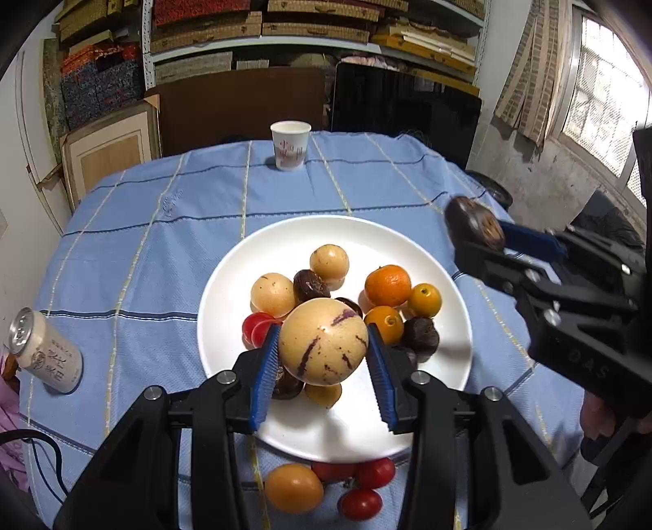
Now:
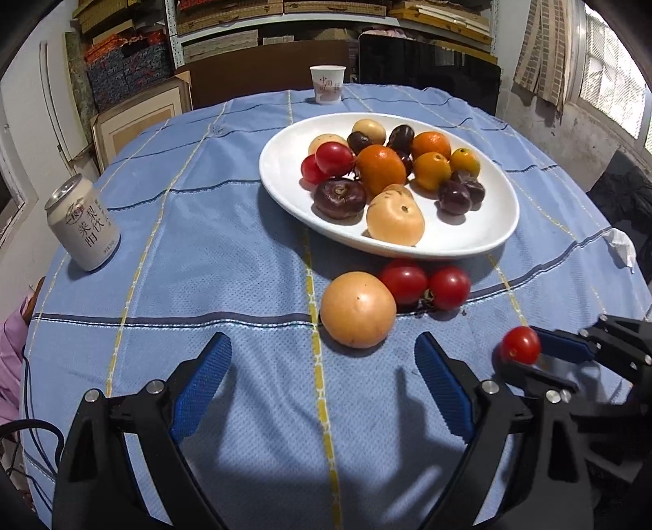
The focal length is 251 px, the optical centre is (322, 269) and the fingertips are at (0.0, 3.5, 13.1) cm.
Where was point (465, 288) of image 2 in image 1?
[389, 476]
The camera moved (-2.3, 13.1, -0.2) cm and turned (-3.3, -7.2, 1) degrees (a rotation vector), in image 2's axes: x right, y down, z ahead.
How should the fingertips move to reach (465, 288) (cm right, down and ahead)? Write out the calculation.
Same point in image 1: (389, 476)
Lens distortion: too large to triangulate
Estimated depth: about 14.1 cm
Right of the camera: about 9.1 cm
Down from the camera: about 1.2 cm
From the fingertips = (right, down, depth) - fingertips = (9.1, 1.2, 14.1) - (0.0, 3.5, 13.1) = (9.1, -2.3, 1.0) cm
Would closing now pinch that exact spot? no
